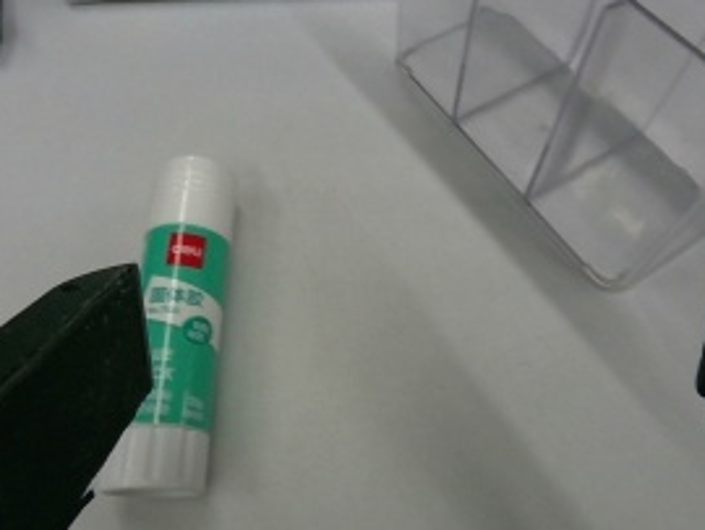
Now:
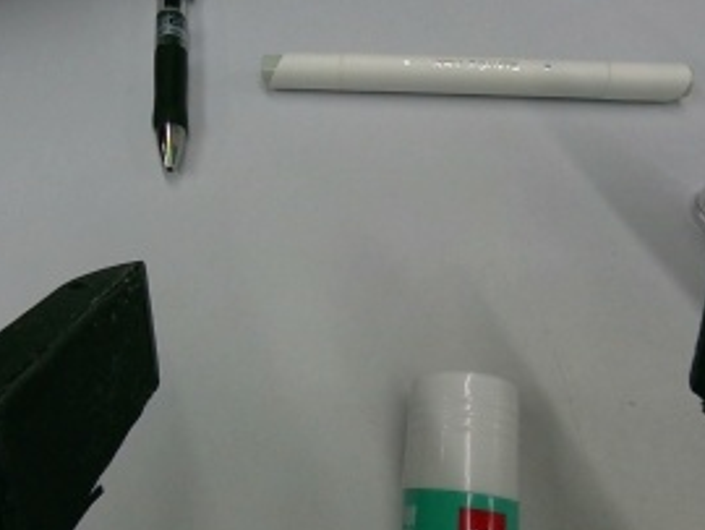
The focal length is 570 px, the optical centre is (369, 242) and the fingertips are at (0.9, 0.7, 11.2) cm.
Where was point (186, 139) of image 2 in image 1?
out of view
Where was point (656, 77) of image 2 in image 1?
out of view
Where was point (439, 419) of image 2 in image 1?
[169, 184]
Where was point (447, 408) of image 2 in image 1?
[175, 178]
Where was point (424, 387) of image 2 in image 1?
[164, 171]
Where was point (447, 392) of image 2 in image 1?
[177, 168]
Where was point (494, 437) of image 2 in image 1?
[206, 192]
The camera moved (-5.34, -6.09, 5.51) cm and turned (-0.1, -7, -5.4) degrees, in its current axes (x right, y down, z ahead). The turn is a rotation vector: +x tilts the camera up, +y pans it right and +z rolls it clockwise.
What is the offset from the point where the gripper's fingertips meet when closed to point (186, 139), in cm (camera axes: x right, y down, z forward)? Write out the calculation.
In image 1: out of view, so can't triangulate
Depth: about 19.8 cm
Right of the camera = (x - centre x) * depth / focal length = (186 - 369) * 19.8 / 570 = -6.4 cm
Down from the camera = (y - centre y) * depth / focal length = (139 - 242) * 19.8 / 570 = -3.6 cm
From the fingertips = (right, down, depth) - fingertips = (-6.4, -3.6, 19.8) - (0.9, 0.7, 11.2) = (-7.3, -4.3, 8.6) cm
Between the fingers? no
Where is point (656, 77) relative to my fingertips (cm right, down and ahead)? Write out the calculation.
In image 1: out of view, so can't triangulate
Depth: about 18.6 cm
Right of the camera = (x - centre x) * depth / focal length = (656 - 369) * 18.6 / 570 = 9.4 cm
Down from the camera = (y - centre y) * depth / focal length = (77 - 242) * 18.6 / 570 = -5.4 cm
From the fingertips = (right, down, depth) - fingertips = (9.4, -5.4, 18.6) - (0.9, 0.7, 11.2) = (8.5, -6.1, 7.4) cm
Between the fingers? no
